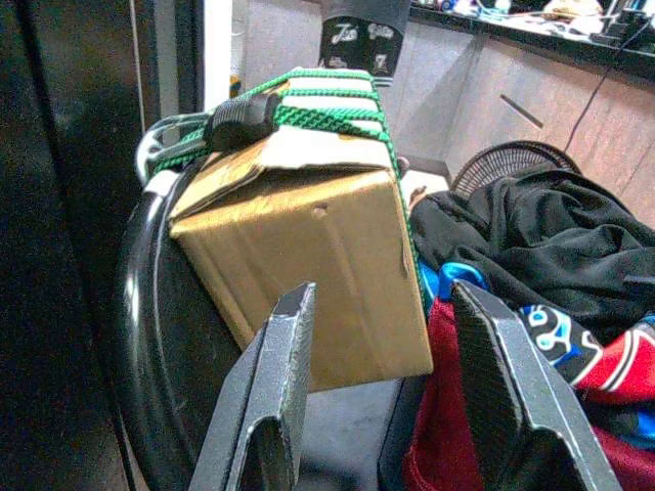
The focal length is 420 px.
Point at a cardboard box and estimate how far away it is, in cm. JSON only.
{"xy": [301, 207], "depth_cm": 19.5}
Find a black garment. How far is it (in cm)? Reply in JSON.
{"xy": [549, 237], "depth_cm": 34.0}
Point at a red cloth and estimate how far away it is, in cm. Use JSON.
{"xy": [440, 462], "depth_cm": 27.2}
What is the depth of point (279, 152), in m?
0.20
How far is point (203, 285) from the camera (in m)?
0.22
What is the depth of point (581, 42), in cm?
101.0
